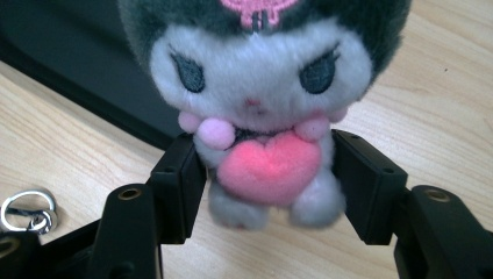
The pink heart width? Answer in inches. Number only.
1.0
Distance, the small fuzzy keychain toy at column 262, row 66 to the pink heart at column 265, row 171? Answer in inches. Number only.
1.2
